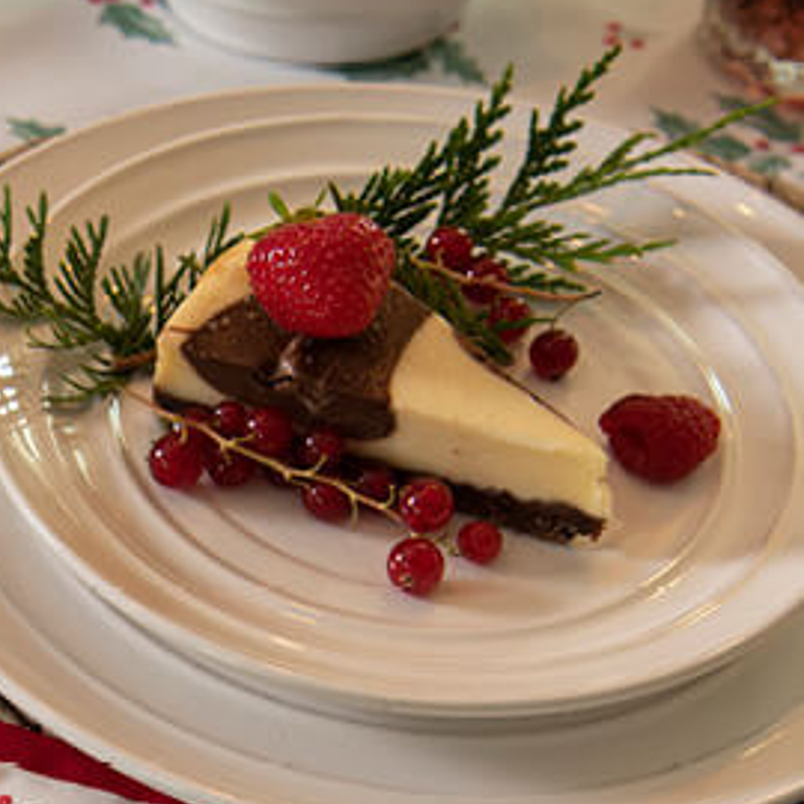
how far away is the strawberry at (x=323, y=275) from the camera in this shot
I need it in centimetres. Approx. 51.0 centimetres
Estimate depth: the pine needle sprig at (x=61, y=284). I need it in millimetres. Approx. 541 millimetres
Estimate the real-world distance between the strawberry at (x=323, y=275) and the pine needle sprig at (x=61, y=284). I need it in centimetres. Approx. 6.8 centimetres
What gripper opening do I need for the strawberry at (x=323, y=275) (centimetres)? Approx. 3.2 centimetres
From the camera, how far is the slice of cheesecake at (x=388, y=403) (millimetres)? Approx. 530 millimetres
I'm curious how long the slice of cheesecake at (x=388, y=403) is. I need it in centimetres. Approx. 11.2 centimetres
